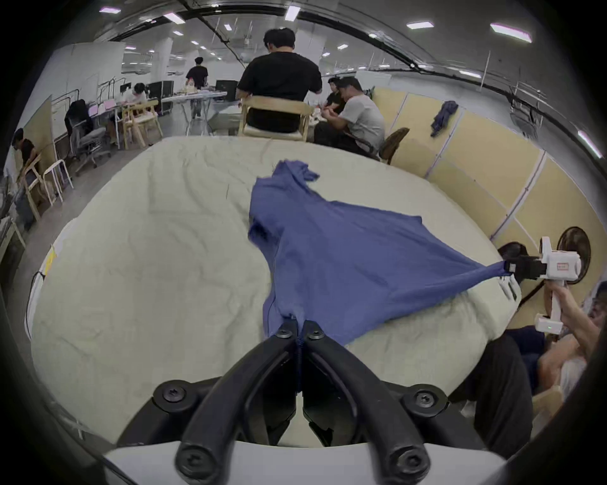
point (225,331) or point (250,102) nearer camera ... point (225,331)
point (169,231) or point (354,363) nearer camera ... point (354,363)
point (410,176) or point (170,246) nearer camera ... point (170,246)
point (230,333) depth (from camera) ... 21.4 cm
